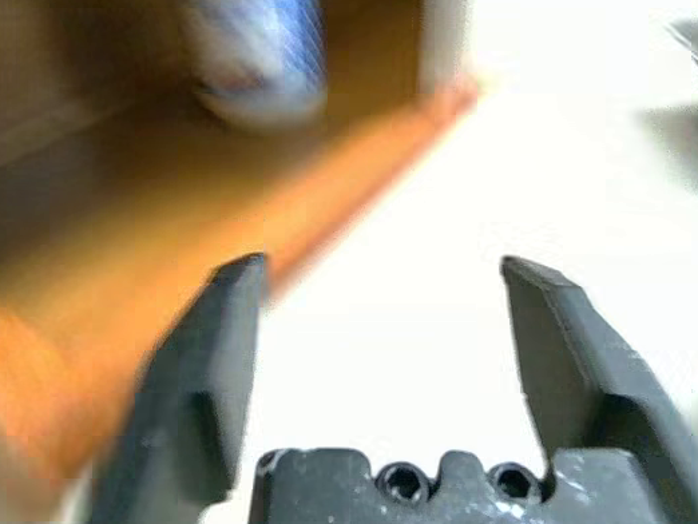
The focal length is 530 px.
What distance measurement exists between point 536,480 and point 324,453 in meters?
0.03

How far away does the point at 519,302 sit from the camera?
4.16 inches

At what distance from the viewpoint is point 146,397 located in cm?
7.3

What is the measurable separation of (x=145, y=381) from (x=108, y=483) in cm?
1.4

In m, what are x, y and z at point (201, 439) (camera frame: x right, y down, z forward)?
(-0.022, 0.026, 0.077)

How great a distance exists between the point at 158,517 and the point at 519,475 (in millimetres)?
46

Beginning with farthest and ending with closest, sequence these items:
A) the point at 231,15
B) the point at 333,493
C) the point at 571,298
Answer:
the point at 231,15, the point at 571,298, the point at 333,493

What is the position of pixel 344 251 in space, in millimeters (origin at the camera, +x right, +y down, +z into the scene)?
(-2, -5, 238)

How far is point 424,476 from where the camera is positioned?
2.61 inches

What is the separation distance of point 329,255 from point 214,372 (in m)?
0.16

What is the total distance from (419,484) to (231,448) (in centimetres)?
3.1

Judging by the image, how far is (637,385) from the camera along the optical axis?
0.07m

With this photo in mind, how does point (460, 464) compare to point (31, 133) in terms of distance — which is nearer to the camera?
point (460, 464)

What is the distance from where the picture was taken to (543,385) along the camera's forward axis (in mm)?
93

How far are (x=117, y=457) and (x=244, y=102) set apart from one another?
0.23m

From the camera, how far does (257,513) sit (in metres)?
0.06

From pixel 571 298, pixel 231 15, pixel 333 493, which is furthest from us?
pixel 231 15

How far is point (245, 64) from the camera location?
0.26 meters

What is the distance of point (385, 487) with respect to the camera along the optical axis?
0.07 meters

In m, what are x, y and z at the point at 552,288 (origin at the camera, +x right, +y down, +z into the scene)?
(0.036, 0.005, 0.094)

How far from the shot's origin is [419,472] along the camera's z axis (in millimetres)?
67

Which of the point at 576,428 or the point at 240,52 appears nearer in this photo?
the point at 576,428

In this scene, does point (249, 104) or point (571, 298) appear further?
point (249, 104)
